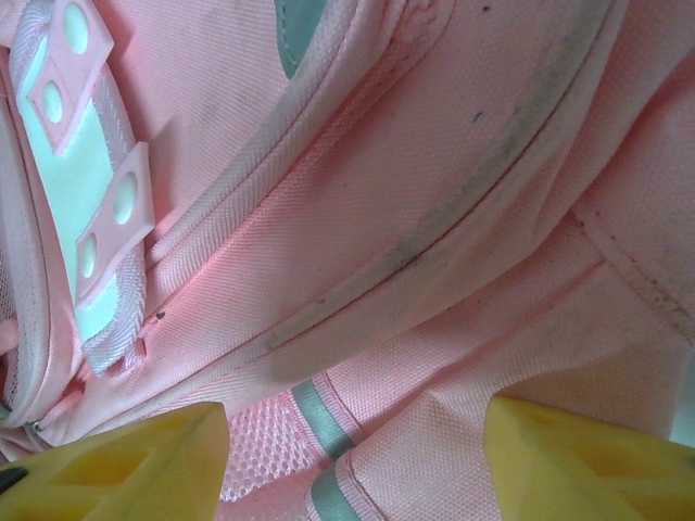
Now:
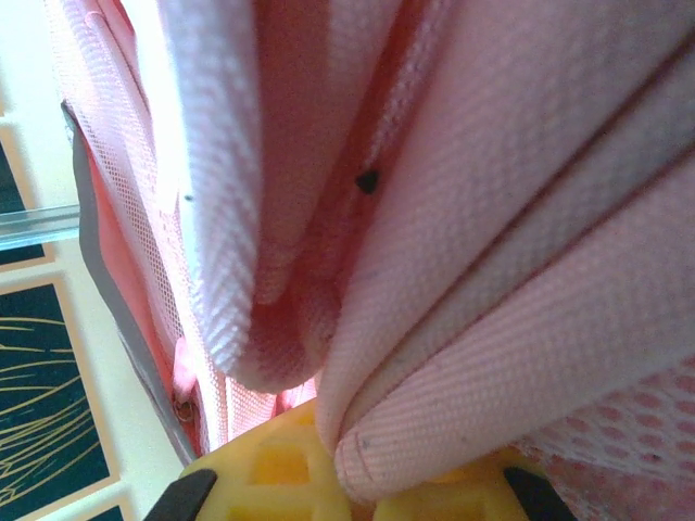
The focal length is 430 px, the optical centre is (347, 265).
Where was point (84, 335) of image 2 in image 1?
out of view
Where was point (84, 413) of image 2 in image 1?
out of view
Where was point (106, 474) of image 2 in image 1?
out of view
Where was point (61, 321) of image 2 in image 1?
out of view
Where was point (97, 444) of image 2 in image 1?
out of view
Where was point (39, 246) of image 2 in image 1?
out of view
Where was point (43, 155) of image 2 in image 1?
out of view
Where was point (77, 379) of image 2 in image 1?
out of view
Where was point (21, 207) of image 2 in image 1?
out of view
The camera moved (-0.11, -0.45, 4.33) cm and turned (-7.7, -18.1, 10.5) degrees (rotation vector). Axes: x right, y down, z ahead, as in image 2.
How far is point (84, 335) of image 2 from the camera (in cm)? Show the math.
Match in image 1: out of view, so can't triangulate
Depth by eye ≈ 65.8 cm
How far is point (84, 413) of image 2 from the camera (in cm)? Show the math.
Match in image 1: out of view, so can't triangulate
Depth by eye ≈ 63.1 cm
